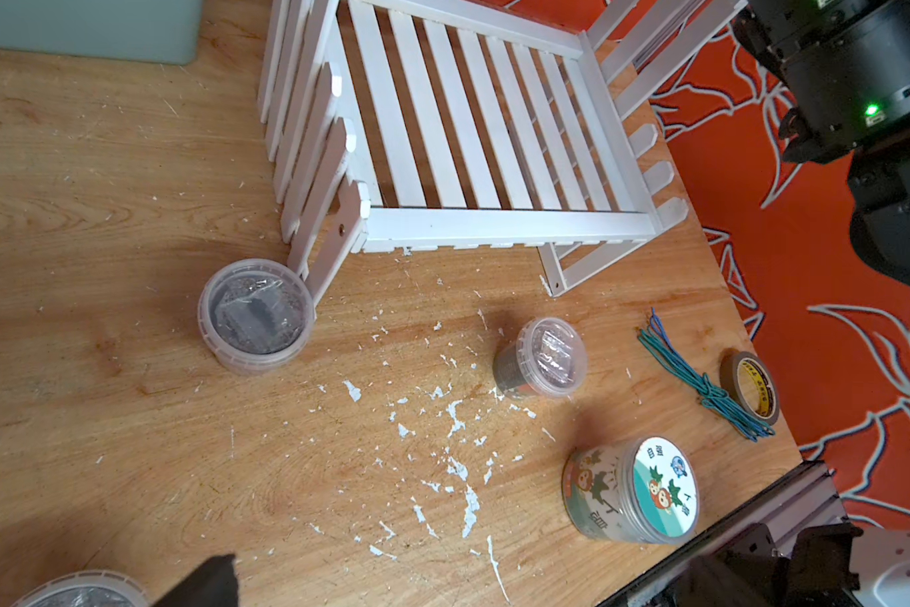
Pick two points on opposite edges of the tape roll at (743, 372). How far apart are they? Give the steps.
Real size ≈ 11.0 cm
Edges: (725, 357), (779, 414)
Size in the image = sqrt((779 - 725)^2 + (414 - 357)^2) = 79 px
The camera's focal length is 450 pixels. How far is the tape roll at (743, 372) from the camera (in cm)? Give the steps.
Depth = focal length * real size / size in the image = 450 * 11.0 / 79 = 62.7 cm
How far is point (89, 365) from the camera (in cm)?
29.2
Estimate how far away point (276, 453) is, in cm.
32.7
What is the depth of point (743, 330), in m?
0.687
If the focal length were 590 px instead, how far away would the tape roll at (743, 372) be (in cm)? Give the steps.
Depth = focal length * real size / size in the image = 590 * 11.0 / 79 = 82.2 cm
